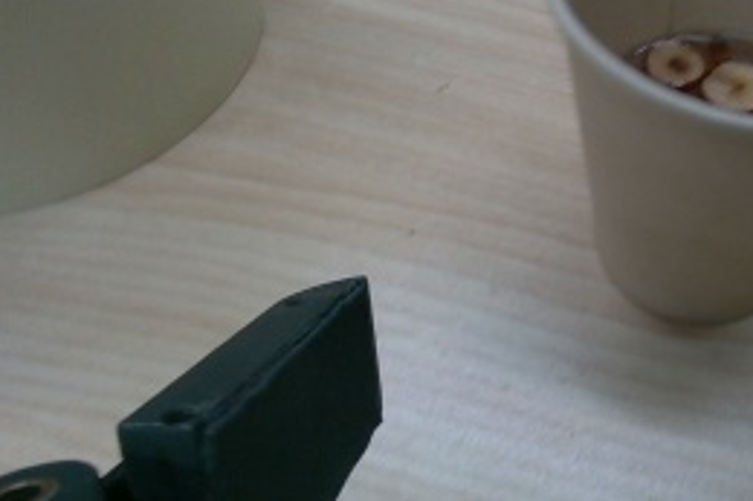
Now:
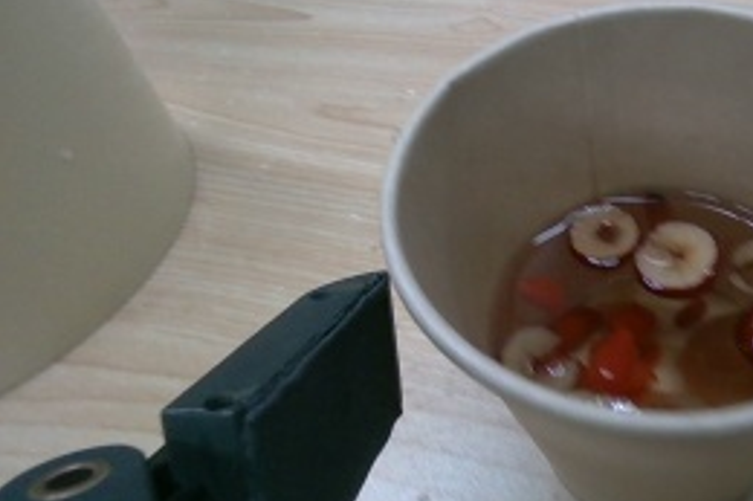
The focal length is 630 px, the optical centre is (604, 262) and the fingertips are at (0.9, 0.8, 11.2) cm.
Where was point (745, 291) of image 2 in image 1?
out of view
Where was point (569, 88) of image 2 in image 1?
out of view
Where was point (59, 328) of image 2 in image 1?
[150, 133]
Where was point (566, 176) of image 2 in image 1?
[651, 8]
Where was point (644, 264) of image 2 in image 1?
[709, 90]
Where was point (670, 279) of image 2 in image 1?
[730, 103]
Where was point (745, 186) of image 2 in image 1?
out of view
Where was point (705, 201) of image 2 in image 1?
out of view
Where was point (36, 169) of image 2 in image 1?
out of view
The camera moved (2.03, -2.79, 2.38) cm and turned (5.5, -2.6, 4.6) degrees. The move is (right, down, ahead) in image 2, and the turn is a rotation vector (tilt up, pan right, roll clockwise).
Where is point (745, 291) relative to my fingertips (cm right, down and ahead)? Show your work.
In image 1: out of view, so can't triangulate
Depth by eye ≈ 12.5 cm
Right of the camera = (x - centre x) × depth / focal length = (745 - 604) × 12.5 / 630 = 2.8 cm
Down from the camera = (y - centre y) × depth / focal length = (291 - 262) × 12.5 / 630 = 0.6 cm
Offset = (right, down, depth) - fingertips = (2.8, 0.6, 12.5) - (0.9, 0.8, 11.2) = (1.9, -0.2, 1.3) cm
Would the fingertips close on that exact spot? maybe
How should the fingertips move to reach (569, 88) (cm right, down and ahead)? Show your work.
In image 1: out of view, so can't triangulate
Depth by eye ≈ 12.0 cm
Right of the camera = (x - centre x) × depth / focal length = (569 - 604) × 12.0 / 630 = -0.7 cm
Down from the camera = (y - centre y) × depth / focal length = (88 - 262) × 12.0 / 630 = -3.3 cm
Offset = (right, down, depth) - fingertips = (-0.7, -3.3, 12.0) - (0.9, 0.8, 11.2) = (-1.6, -4.1, 0.8) cm
Would the fingertips close on that exact spot? no
